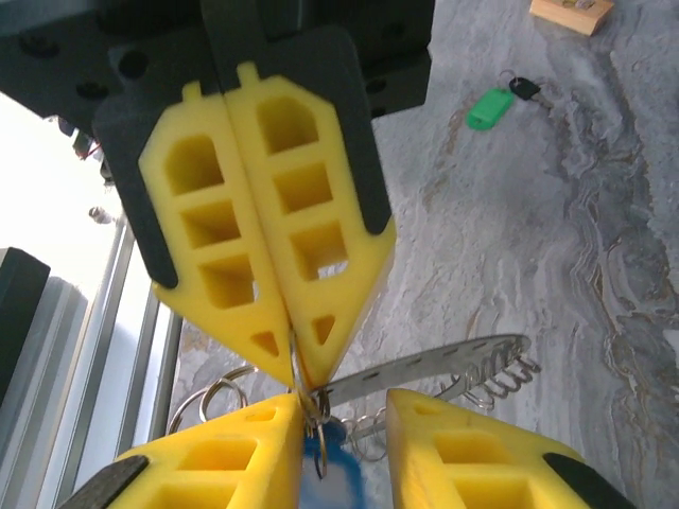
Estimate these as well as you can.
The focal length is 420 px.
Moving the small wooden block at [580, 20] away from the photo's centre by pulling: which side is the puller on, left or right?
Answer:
right
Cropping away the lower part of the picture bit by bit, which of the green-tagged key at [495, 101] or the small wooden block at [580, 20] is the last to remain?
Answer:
the small wooden block
